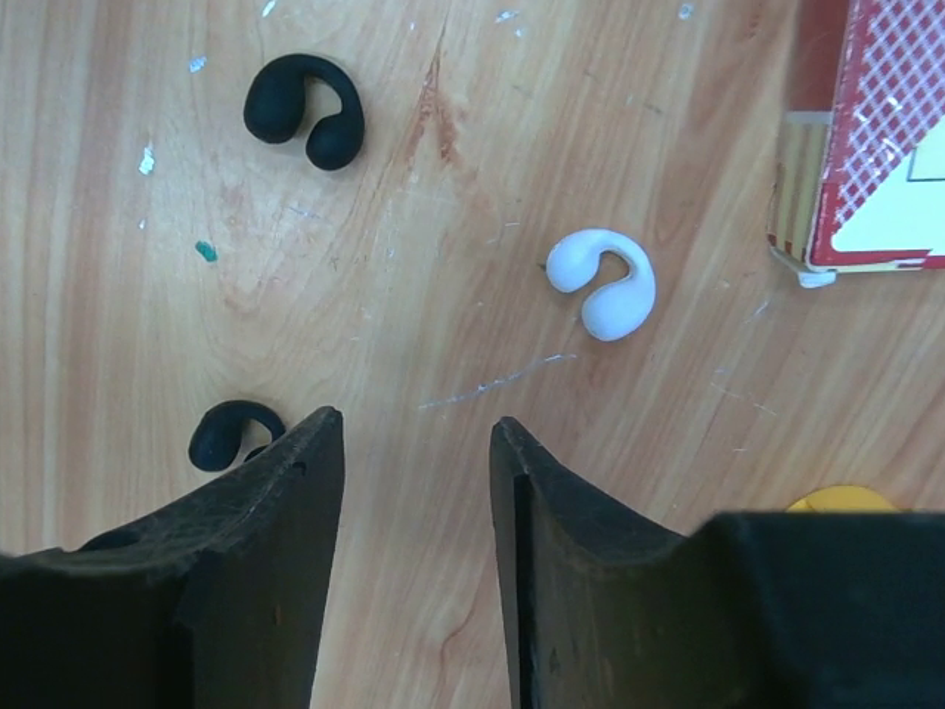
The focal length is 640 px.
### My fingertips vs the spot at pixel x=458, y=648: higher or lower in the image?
higher

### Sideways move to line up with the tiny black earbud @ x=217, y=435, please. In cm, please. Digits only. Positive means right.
-5.3

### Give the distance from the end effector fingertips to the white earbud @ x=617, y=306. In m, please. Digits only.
0.056

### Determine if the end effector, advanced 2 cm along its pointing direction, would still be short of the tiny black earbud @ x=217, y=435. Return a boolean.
false

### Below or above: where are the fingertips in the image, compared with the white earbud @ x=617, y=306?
below

